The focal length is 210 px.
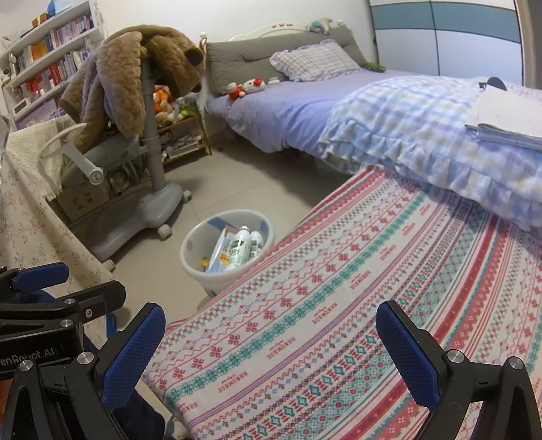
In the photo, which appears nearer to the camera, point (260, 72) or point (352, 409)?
point (352, 409)

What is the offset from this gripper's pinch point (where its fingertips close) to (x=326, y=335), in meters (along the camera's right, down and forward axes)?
(0.066, 0.096, 0.119)

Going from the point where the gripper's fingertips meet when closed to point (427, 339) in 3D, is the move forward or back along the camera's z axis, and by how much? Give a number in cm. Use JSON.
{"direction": "back", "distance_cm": 6.3}

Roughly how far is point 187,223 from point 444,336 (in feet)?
3.55

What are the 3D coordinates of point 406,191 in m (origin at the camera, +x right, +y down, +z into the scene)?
(0.285, -0.070, 0.420)

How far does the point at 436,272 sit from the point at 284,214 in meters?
0.75

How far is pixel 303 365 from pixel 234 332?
97 millimetres

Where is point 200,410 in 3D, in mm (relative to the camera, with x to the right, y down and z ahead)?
(-77, 205, 184)

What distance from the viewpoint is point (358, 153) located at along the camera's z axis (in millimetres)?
516

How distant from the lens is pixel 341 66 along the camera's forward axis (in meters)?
1.17

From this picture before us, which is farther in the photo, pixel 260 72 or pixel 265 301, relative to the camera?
pixel 260 72

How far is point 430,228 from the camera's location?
0.35 meters

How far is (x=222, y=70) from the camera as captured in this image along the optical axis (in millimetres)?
1100

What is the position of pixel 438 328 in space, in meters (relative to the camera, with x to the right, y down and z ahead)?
(0.213, 0.132, 0.213)

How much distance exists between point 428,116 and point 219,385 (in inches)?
22.44

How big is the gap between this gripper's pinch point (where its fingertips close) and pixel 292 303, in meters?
0.18

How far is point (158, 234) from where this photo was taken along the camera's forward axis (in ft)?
3.40

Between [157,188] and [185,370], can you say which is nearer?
[185,370]

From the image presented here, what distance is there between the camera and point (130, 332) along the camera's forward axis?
0.07 m

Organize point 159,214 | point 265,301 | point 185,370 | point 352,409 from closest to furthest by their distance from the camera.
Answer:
point 352,409
point 185,370
point 265,301
point 159,214

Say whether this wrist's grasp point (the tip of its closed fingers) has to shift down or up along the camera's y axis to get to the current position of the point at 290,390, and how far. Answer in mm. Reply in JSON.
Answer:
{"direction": "down", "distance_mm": 141}

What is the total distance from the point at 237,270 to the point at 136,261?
773mm

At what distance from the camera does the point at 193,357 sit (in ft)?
0.79

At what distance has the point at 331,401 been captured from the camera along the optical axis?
180mm

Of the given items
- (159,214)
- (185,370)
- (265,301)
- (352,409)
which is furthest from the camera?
(159,214)

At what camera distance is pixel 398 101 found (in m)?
0.40

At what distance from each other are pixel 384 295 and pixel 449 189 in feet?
0.82
